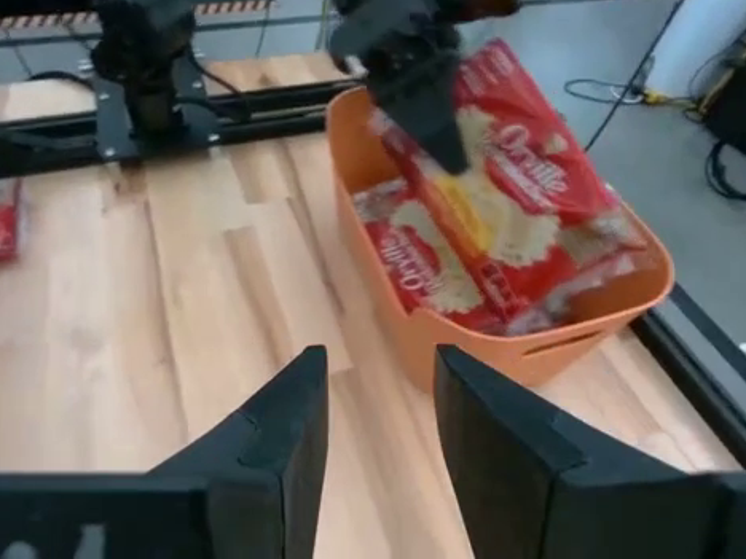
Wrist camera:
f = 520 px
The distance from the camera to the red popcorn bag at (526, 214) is 366 mm.
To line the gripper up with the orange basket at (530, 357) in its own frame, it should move 117 mm right and 115 mm down.
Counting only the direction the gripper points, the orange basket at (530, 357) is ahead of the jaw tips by 205 mm.
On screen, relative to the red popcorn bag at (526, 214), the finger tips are lower.
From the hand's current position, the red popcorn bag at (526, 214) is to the right.
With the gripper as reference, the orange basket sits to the right.
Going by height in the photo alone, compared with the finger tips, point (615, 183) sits higher.
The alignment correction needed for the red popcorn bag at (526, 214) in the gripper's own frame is 123 mm right and 32 mm down.
